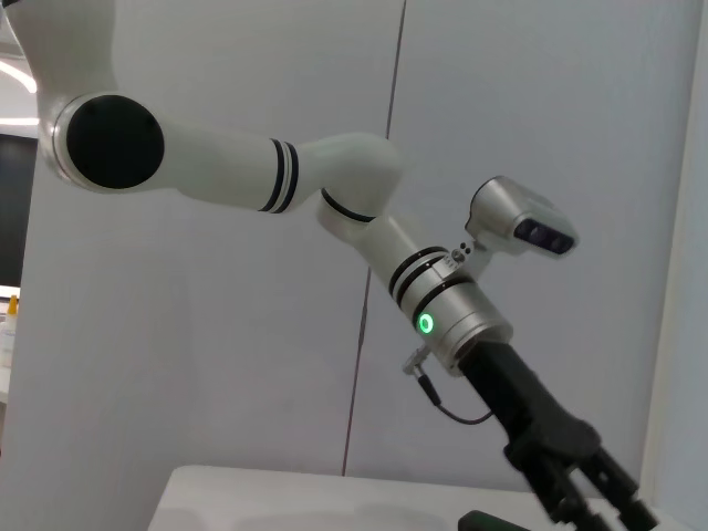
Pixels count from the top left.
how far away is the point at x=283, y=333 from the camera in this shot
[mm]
743
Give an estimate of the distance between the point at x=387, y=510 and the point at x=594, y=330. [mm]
319
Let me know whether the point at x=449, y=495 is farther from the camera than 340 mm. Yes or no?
Yes
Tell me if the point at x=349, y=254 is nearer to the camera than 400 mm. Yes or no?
No
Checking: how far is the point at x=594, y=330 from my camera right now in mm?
787
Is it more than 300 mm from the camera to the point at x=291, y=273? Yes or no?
Yes
